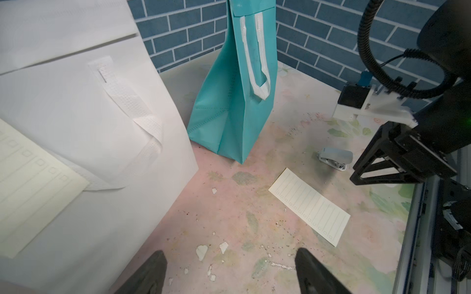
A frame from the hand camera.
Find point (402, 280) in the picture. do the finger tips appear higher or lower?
higher
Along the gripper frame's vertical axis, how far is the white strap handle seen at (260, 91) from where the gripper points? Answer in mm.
up 55 millimetres
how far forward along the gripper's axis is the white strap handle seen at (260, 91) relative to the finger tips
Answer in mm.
about 250 millimetres
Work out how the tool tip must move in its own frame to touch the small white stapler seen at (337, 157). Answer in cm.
right 23.3 centimetres, down 7.2 centimetres, forward 25.5 centimetres
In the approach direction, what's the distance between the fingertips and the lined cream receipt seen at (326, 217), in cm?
about 16.2 centimetres
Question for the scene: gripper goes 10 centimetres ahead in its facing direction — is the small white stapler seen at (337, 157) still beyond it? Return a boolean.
true
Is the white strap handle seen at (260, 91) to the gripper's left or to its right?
right
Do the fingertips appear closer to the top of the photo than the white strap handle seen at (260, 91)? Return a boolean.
false
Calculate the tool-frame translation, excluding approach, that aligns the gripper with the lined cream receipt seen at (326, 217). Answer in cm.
right 17.8 centimetres, down 14.1 centimetres
